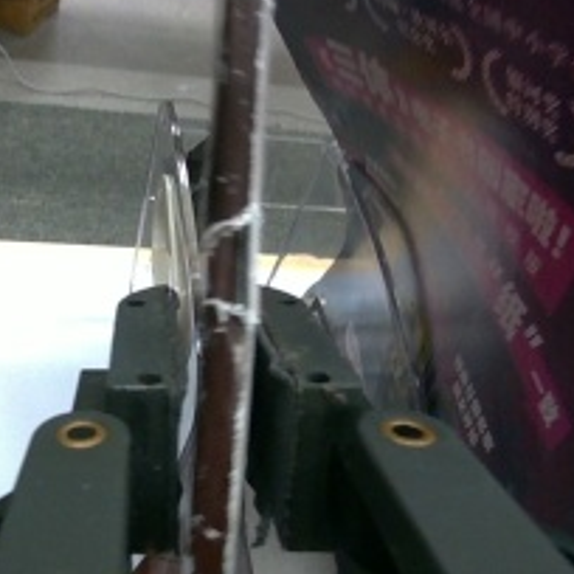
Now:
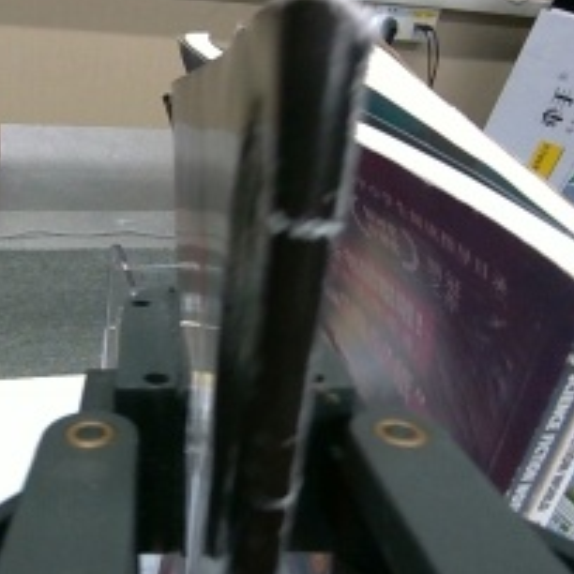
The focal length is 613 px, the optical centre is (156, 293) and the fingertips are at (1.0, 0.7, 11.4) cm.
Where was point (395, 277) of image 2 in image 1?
[534, 172]
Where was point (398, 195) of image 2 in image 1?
out of view
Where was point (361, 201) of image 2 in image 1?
[506, 59]
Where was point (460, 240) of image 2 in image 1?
out of view
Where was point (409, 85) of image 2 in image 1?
out of view
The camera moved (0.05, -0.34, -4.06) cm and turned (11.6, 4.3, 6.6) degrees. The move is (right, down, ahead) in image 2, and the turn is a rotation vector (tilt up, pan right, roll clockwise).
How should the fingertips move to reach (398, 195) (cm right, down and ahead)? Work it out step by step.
Match in image 1: out of view, so can't triangulate
Depth by eye ≈ 14.1 cm
Right of the camera = (x - centre x) × depth / focal length = (398 - 156) × 14.1 / 613 = 5.6 cm
Down from the camera = (y - centre y) × depth / focal length = (195 - 293) × 14.1 / 613 = -2.3 cm
Offset = (right, down, depth) - fingertips = (5.6, -2.3, 14.1) - (1.0, 0.7, 11.4) = (4.6, -3.0, 2.7) cm
If I closed now, would that point be between the fingertips? no
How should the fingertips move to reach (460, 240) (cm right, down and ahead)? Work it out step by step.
Match in image 1: out of view, so can't triangulate
Depth by eye ≈ 12.3 cm
Right of the camera = (x - centre x) × depth / focal length = (460 - 156) × 12.3 / 613 = 6.1 cm
Down from the camera = (y - centre y) × depth / focal length = (240 - 293) × 12.3 / 613 = -1.1 cm
Offset = (right, down, depth) - fingertips = (6.1, -1.1, 12.3) - (1.0, 0.7, 11.4) = (5.1, -1.8, 0.9) cm
If I closed now, would that point be between the fingertips? no
